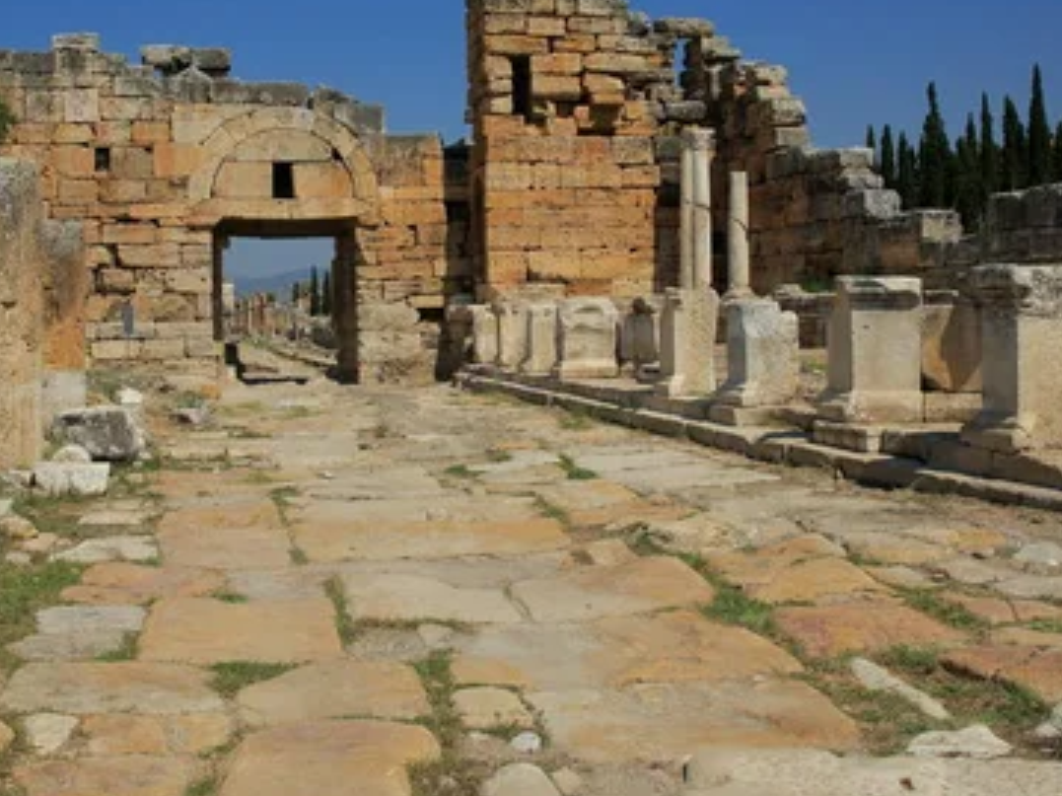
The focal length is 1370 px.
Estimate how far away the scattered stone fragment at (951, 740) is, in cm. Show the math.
Endpoints: (904, 748), (1012, 748)
Physical span ~ 27.0 cm
Span in pixels = 1012 - 904 = 108 px
Distance from the camera = focal length * physical span / span in pixels = 1370 * 27.0 / 108 = 342.5 cm
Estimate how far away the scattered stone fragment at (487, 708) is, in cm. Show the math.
Endpoints: (454, 708), (528, 709)
Physical span ~ 20.8 cm
Span in pixels = sqrt((528 - 454)**2 + (709 - 708)**2) = 74 px
Distance from the camera = focal length * physical span / span in pixels = 1370 * 20.8 / 74 = 385.1 cm
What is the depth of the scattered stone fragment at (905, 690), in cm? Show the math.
Endpoints: (848, 665), (951, 715)
Physical span ~ 32.9 cm
Span in pixels = sqrt((951 - 848)**2 + (715 - 665)**2) = 114 px
Distance from the camera = focal length * physical span / span in pixels = 1370 * 32.9 / 114 = 395.4 cm
